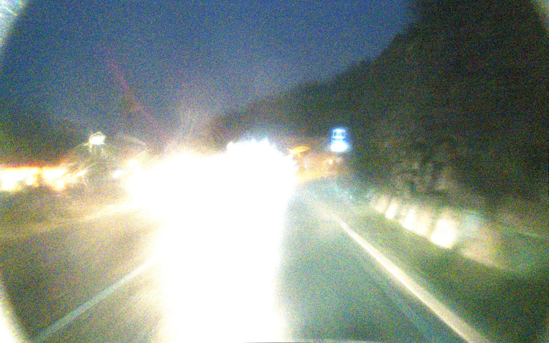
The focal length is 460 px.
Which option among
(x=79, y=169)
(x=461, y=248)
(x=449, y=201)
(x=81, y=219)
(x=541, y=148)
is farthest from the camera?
(x=79, y=169)

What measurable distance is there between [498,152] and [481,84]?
2120 millimetres

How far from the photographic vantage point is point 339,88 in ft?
83.4

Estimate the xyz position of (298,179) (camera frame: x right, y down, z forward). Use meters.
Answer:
(1.11, 0.59, 25.86)

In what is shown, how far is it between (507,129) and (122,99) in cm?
1791

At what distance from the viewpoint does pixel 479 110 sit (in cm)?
921

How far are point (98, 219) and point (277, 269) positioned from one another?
836 centimetres

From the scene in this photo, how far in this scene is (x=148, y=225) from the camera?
12.5 m

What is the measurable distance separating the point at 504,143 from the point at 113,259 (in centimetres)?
674

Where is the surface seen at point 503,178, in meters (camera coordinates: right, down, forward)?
(3.46, 0.14, 7.12)

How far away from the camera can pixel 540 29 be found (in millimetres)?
7542

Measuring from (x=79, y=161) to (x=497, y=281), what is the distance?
235 feet

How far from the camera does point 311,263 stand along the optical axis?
7.75m

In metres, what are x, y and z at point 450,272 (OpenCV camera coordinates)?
(2.39, 1.38, 6.41)

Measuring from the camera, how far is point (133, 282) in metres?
6.38

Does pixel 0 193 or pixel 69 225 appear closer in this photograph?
pixel 69 225

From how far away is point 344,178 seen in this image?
84.3ft

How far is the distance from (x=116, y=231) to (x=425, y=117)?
8.77m

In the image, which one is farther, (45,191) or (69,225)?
(45,191)

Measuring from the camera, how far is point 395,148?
15800 millimetres

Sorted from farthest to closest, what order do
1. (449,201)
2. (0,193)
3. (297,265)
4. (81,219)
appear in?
(0,193) > (81,219) > (449,201) > (297,265)

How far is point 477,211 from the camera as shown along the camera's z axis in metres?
8.31

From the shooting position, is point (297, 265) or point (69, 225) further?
point (69, 225)
